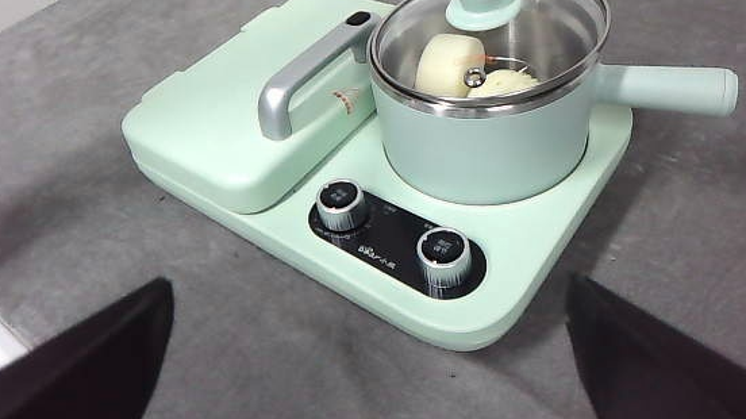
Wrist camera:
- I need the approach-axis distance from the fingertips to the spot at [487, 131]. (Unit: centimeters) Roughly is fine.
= 25
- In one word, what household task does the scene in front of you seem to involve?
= Cooking
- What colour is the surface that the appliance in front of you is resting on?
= Grey
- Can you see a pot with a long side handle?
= Yes, there is one
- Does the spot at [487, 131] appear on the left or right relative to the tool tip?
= right
